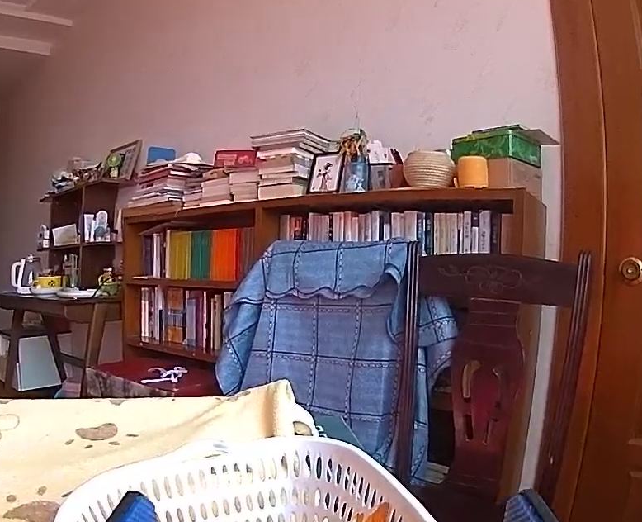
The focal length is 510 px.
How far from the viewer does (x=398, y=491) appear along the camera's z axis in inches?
8.53

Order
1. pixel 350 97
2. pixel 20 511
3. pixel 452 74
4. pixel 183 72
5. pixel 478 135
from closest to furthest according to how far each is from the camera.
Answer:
pixel 20 511 → pixel 478 135 → pixel 452 74 → pixel 350 97 → pixel 183 72

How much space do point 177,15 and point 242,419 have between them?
250.3 cm

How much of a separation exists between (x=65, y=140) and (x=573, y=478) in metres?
3.46

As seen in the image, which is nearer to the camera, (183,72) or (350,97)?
(350,97)

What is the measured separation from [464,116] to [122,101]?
6.645 ft

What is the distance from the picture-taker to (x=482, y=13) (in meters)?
1.43

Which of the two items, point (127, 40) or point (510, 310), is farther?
point (127, 40)

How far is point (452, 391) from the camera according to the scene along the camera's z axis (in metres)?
1.05

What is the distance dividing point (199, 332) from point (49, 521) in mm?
1620

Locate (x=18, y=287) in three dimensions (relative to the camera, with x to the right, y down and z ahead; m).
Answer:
(-1.576, 0.071, 2.329)

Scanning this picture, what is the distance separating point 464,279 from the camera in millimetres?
1064

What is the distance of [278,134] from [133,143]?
1313 millimetres

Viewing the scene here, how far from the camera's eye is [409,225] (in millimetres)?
1376

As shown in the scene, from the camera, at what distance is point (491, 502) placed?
0.94 metres

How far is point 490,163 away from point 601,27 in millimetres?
601

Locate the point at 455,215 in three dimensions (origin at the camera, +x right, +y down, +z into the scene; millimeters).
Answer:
(348, -127, 1297)

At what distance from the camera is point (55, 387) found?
2912mm

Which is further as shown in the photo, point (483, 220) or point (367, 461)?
point (483, 220)

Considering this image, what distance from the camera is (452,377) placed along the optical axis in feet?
3.46

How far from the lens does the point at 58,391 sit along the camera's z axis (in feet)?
8.61

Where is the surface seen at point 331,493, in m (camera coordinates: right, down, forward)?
(0.006, 0.131, 0.268)

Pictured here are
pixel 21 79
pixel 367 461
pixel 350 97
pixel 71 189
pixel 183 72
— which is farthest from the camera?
pixel 21 79
